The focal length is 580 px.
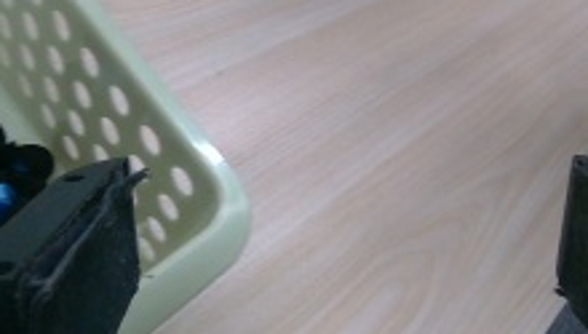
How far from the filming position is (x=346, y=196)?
266 mm

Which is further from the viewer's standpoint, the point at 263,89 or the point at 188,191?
the point at 263,89

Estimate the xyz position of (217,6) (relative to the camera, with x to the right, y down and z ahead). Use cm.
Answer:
(-3.9, -8.2, 29.6)

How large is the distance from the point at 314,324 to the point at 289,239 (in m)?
0.036

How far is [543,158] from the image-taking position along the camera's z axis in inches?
13.03

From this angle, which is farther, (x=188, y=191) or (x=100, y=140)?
(x=100, y=140)

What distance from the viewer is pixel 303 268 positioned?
24.1 cm

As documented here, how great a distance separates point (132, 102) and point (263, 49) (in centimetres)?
14.1

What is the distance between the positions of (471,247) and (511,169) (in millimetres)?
63

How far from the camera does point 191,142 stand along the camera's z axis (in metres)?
0.152

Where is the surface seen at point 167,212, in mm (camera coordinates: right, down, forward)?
(-37, 13, 173)

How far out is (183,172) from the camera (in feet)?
0.519

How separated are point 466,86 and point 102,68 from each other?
0.766ft

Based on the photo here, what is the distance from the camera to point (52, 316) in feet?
0.223

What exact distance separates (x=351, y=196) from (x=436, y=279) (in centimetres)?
5.4

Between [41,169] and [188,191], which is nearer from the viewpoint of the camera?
[188,191]

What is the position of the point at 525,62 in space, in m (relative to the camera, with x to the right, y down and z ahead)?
(0.150, -0.068, 0.372)

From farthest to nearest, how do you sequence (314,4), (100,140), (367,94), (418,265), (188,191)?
1. (314,4)
2. (367,94)
3. (418,265)
4. (100,140)
5. (188,191)

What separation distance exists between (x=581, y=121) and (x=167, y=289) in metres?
0.318

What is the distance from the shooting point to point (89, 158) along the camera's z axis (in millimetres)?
198

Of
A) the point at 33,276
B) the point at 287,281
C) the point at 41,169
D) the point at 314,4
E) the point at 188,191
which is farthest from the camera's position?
the point at 314,4

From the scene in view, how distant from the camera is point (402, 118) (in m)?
0.304

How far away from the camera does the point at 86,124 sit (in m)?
0.188
